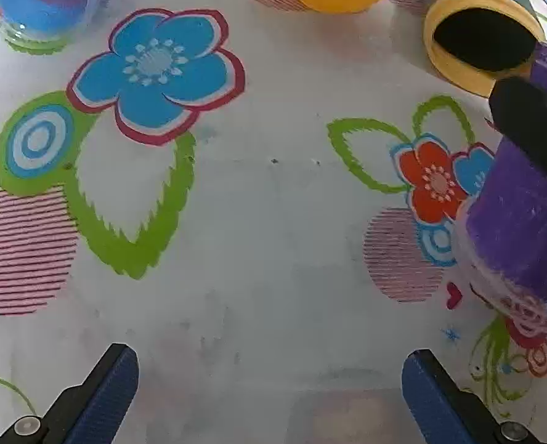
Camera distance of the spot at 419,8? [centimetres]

approximately 20.3 centimetres

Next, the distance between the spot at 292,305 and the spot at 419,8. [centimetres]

approximately 20.2 centimetres

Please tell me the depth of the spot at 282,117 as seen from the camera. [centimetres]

approximately 16.0 centimetres

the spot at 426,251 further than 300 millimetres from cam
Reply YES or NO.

NO

